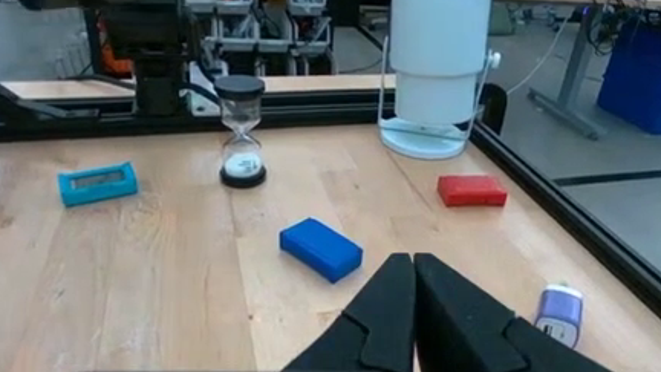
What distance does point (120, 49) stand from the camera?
1.756ft

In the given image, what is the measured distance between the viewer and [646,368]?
0.322 meters

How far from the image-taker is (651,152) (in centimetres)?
253.5

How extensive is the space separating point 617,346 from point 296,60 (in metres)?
2.049

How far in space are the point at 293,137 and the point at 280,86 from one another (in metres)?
0.145

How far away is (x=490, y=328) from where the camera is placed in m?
0.068

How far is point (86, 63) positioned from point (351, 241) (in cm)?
260.6

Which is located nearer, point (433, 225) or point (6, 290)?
point (6, 290)

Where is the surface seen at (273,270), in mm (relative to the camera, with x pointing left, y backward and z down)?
(44, -392, 66)

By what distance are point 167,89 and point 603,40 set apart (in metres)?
2.869

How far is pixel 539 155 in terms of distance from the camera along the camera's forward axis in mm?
2441

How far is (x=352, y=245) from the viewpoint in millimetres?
396

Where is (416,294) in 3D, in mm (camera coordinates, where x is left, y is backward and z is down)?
(-15, -83, 18)

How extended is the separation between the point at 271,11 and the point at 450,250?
6.419 ft

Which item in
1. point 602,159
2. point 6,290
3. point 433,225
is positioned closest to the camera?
point 6,290

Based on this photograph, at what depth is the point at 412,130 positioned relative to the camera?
58.5cm

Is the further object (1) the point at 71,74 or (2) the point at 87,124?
(1) the point at 71,74

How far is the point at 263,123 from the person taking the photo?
610 millimetres

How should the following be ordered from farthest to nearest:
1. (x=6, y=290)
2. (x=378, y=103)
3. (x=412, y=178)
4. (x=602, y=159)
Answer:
(x=602, y=159), (x=378, y=103), (x=412, y=178), (x=6, y=290)

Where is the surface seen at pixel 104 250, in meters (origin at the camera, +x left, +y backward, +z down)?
(0.178, -0.403, 0.051)

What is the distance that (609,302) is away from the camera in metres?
0.374

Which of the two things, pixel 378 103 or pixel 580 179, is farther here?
pixel 580 179

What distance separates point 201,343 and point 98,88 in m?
0.452
